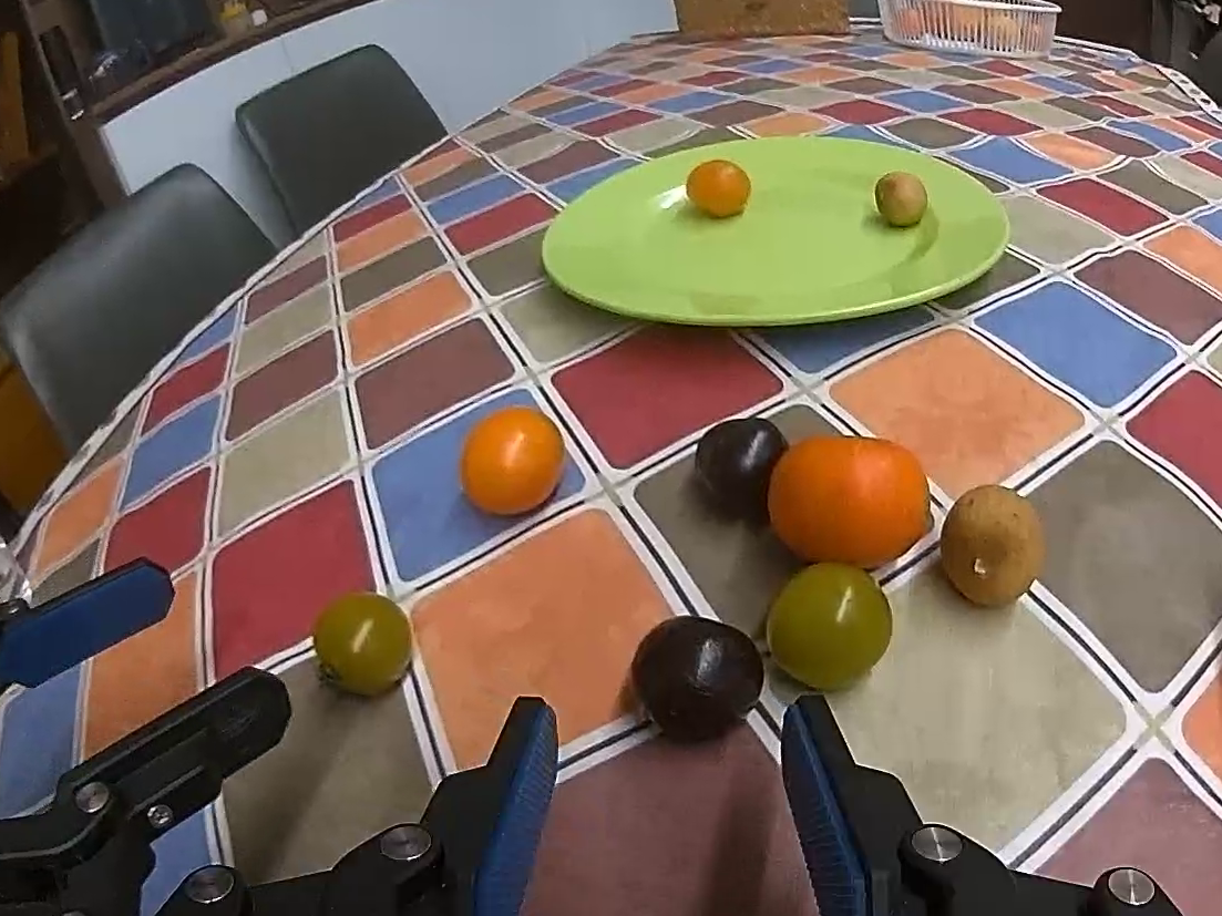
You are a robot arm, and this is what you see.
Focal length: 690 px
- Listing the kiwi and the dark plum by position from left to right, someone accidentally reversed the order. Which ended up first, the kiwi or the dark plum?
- the kiwi
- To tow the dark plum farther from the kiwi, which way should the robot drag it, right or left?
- left
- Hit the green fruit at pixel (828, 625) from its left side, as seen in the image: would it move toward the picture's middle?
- no
